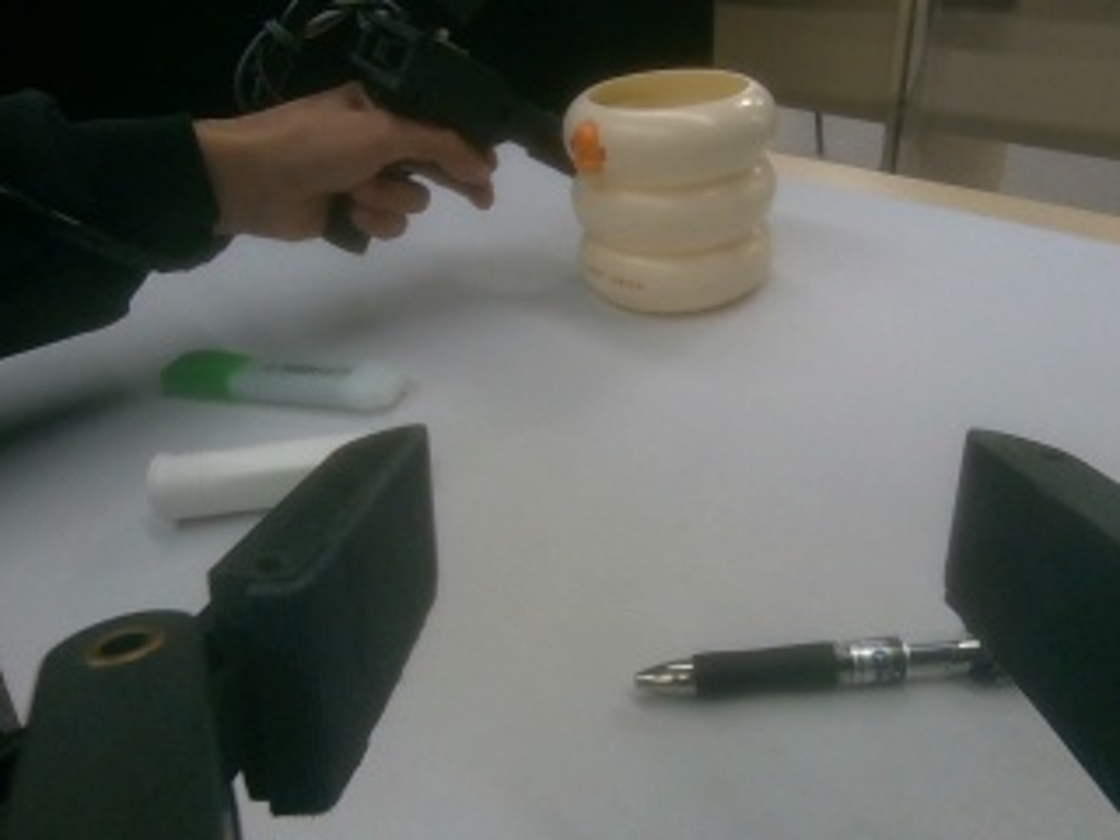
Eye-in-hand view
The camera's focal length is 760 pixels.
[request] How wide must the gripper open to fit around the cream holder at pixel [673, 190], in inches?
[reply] About 3.8 in across.
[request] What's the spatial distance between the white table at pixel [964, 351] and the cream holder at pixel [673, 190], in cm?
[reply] Approximately 15.0 cm.
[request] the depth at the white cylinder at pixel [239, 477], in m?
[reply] 0.276 m from the camera.
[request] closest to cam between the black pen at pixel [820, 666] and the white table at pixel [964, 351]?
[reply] Going with the black pen.
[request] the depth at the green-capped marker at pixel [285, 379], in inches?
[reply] About 13.6 in from the camera.
